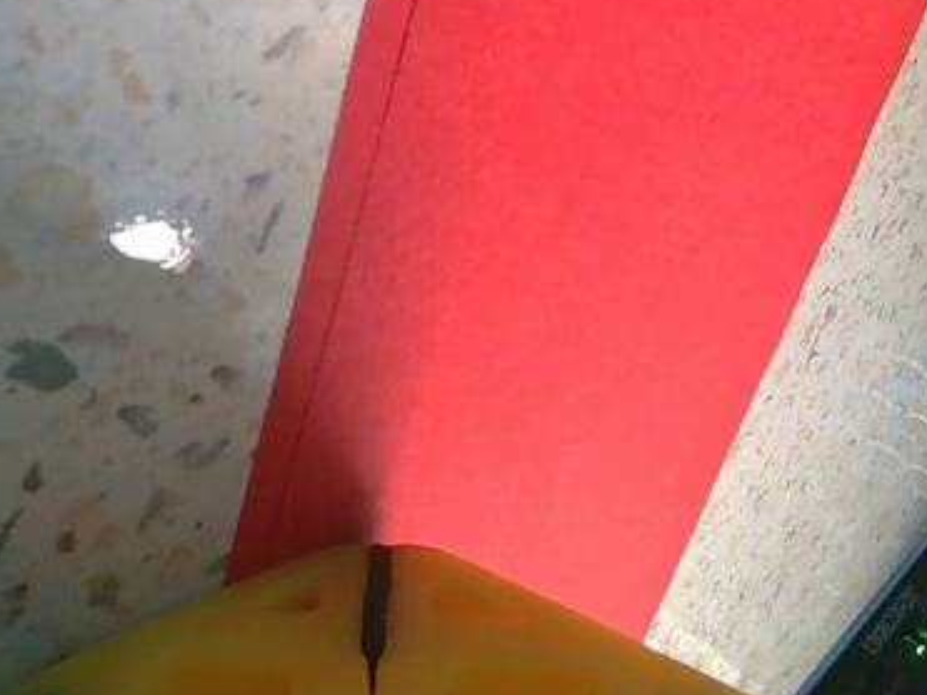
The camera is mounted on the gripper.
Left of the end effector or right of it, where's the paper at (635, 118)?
Right
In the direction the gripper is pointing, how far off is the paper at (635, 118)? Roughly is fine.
2 cm
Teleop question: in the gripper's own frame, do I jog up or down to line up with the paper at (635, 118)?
Up
